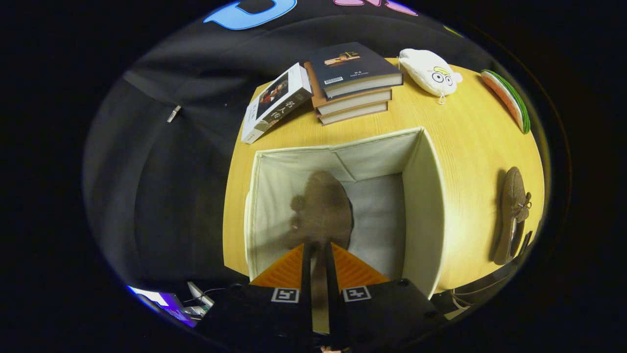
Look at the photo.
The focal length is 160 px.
How do the open storage box @ column 421, row 211 and the spot at column 371, row 285 compare, which is closer to the camera? Answer in JSON.
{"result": "spot at column 371, row 285"}
Looking at this photo, what's the depth of the spot at column 389, row 199? (Unit: centimeters) Answer in JSON.
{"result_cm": 27.8}
Please verify whether the lens is less than 40 centimeters from the spot at column 207, row 201. Answer in JSON.
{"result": false}
What depth does the camera see the spot at column 408, row 172 at? (Unit: centimeters) Answer in JSON.
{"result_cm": 22.6}
How far from the camera would you say the spot at column 429, row 176 is? (Unit: centimeters) Answer in JSON.
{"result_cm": 13.5}
Estimate depth: the spot at column 320, row 67. (Unit: centimeters) Answer in JSON.
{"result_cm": 28.3}
